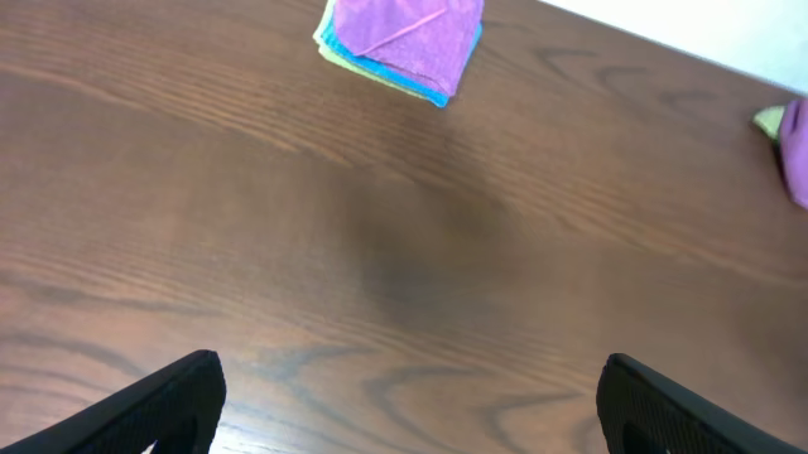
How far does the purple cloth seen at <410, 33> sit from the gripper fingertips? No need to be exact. approximately 41 centimeters
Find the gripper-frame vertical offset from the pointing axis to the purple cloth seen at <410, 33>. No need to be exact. up by 7 centimeters
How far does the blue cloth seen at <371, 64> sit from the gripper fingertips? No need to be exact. approximately 41 centimeters
